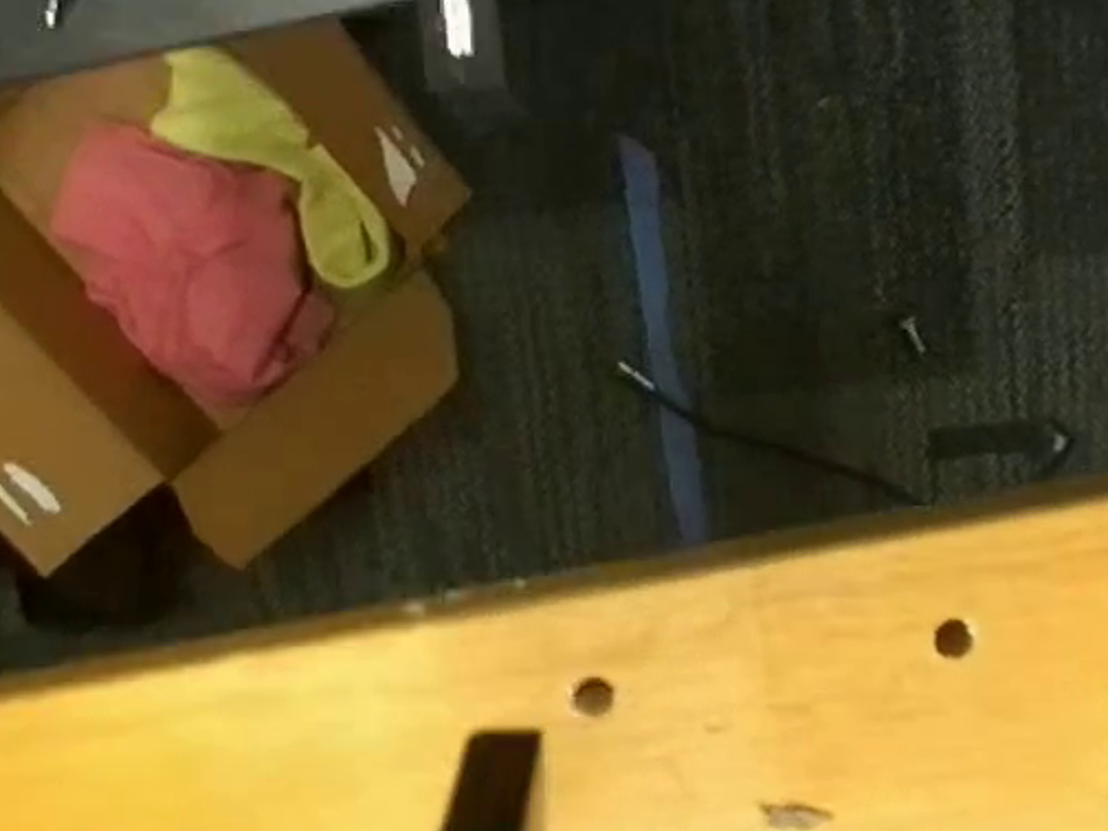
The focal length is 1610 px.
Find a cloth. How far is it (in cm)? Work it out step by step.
Position in the image: (176, 231)
Endpoints: (116, 319), (276, 174)
Apparent size = √((276 − 116)² + (319 − 174)²) = 216 px
Actual size ≈ 16.2 cm
Depth = focal length × actual size ÷ apparent size = 1610 × 16.2 ÷ 216 = 120.8 cm
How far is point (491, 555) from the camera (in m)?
1.31
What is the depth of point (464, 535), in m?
1.31
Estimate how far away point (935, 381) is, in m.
1.28
